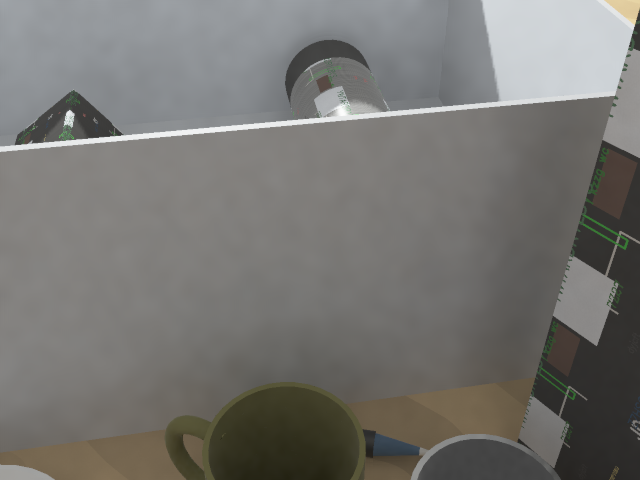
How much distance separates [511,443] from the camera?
366 mm

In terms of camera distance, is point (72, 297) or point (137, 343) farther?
point (137, 343)

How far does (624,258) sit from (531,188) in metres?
0.083

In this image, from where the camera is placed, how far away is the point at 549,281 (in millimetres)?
451

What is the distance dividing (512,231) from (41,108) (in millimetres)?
529

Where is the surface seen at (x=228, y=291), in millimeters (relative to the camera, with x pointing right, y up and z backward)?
(-52, -29, -411)

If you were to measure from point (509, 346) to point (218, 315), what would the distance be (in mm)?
197

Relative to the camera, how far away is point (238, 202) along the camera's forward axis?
1.226 ft

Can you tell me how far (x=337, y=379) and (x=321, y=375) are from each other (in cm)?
1.2

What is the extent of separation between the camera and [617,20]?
0.447 metres

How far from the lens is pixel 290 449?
423mm

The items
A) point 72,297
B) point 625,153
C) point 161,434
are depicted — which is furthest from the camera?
point 161,434

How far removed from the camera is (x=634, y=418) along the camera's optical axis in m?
0.365

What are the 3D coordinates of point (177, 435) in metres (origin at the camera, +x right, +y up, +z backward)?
(-0.077, -0.105, -0.394)

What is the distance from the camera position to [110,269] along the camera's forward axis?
15.24 inches

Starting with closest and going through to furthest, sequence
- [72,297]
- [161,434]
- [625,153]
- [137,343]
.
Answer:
[625,153]
[72,297]
[137,343]
[161,434]

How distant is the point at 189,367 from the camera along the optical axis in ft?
1.462

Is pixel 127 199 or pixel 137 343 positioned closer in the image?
pixel 127 199

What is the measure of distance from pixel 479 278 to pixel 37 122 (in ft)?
1.350

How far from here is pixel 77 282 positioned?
389 millimetres

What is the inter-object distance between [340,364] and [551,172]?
6.97 inches

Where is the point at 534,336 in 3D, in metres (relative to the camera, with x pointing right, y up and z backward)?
(0.142, -0.064, -0.483)

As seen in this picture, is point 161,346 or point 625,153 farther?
point 161,346
